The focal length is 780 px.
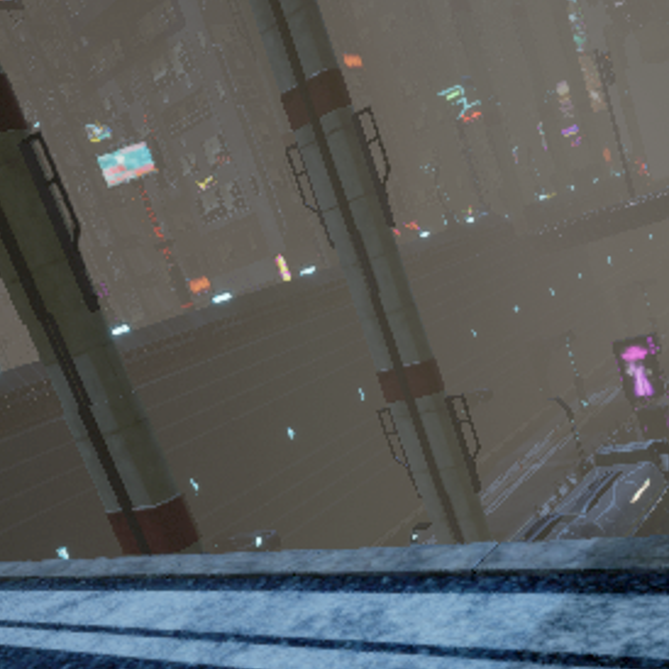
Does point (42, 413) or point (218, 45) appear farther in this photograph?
point (218, 45)

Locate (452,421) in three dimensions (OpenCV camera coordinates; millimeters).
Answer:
(3926, 2878, 24926)

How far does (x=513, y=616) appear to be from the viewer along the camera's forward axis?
9.80 feet

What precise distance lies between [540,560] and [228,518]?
31973 mm

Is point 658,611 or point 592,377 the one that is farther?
point 592,377

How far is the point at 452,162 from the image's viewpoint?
237 feet

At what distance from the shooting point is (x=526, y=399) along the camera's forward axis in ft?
177

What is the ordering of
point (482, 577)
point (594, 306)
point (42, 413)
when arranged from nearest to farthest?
point (482, 577), point (42, 413), point (594, 306)

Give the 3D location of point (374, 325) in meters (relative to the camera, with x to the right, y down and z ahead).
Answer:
(1.43, -0.17, 25.56)

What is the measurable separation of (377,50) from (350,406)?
43536 mm

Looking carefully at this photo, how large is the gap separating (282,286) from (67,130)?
1222 inches

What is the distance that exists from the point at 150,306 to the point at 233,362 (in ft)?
101

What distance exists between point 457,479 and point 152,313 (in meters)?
44.4

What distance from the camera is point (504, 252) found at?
55.2 meters

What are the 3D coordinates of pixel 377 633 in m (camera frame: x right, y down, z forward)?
(0.19, 1.31, 3.29)

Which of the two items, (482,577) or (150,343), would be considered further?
(150,343)

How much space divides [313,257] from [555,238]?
17.7 meters

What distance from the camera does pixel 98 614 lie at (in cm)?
497

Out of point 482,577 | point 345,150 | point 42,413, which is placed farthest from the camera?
point 42,413

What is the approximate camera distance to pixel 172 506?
17196 millimetres

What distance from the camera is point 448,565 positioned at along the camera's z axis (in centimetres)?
368

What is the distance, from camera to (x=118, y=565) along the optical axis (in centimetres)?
587

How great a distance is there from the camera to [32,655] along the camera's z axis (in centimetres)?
465
